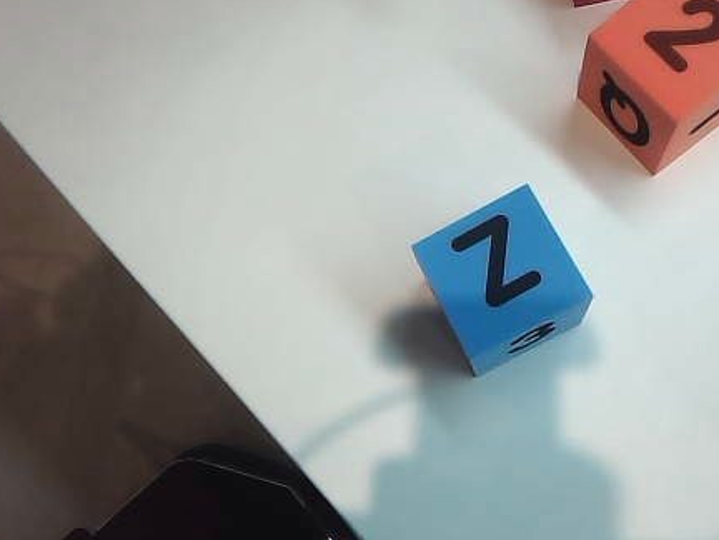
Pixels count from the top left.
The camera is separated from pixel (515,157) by 337 mm.
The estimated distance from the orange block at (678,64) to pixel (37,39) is 306 mm.
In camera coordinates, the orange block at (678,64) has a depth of 281 mm.
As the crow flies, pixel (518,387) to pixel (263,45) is 203 mm.
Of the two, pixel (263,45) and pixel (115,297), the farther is pixel (115,297).
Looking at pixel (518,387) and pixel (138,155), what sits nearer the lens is pixel (518,387).
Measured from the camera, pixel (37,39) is 401 mm away.
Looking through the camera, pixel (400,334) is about 327 mm away.
